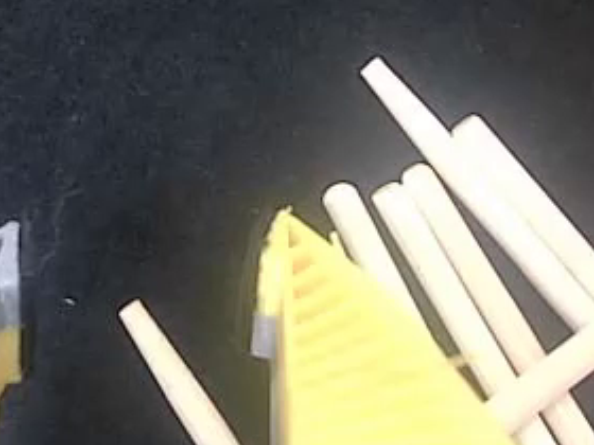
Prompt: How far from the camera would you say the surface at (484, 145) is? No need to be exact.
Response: 16 centimeters.

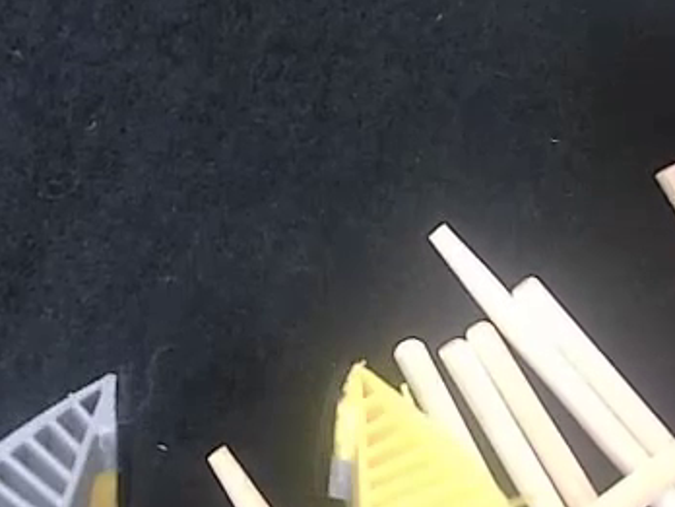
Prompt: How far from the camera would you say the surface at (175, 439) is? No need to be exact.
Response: 15 centimeters.

